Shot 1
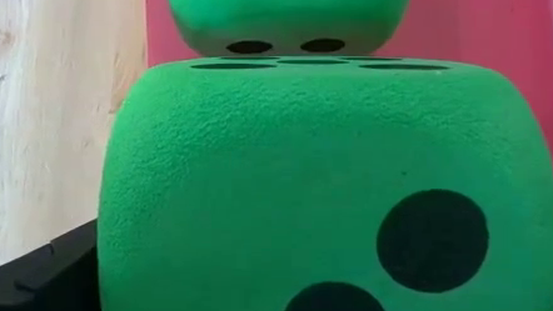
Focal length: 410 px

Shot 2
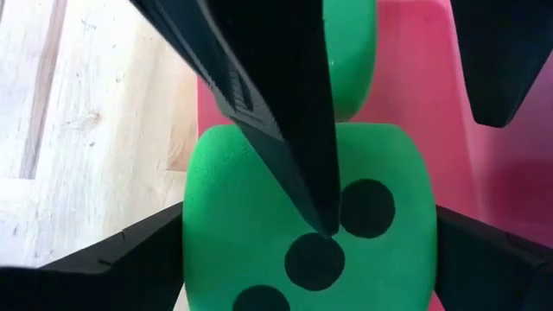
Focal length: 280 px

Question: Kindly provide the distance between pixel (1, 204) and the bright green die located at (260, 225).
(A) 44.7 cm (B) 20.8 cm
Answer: B

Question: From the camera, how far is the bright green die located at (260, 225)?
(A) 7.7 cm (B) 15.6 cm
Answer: A

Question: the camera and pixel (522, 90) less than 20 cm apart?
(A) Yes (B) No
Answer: A

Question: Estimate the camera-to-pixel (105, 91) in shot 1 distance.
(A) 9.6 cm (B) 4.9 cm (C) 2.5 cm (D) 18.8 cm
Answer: D

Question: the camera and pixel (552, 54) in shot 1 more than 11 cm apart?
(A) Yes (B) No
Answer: A

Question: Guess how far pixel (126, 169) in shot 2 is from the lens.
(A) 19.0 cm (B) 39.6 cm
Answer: A

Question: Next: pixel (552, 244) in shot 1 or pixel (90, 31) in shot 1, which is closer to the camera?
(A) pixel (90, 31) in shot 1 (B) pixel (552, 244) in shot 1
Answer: B

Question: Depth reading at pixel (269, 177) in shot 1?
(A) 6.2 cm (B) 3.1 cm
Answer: A

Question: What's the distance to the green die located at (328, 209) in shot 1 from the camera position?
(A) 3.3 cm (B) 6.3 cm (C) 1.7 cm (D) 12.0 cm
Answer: B

